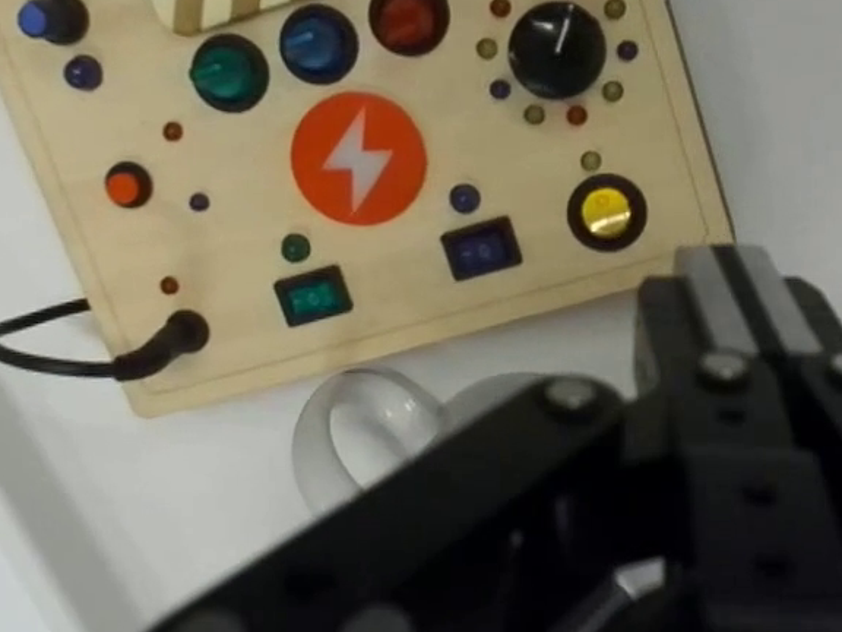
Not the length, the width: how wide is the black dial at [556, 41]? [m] 0.027 m.
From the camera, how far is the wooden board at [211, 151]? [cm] 31.8 cm.
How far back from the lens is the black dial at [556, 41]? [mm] 290 mm.
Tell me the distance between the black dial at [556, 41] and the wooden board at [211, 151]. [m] 0.109 m.
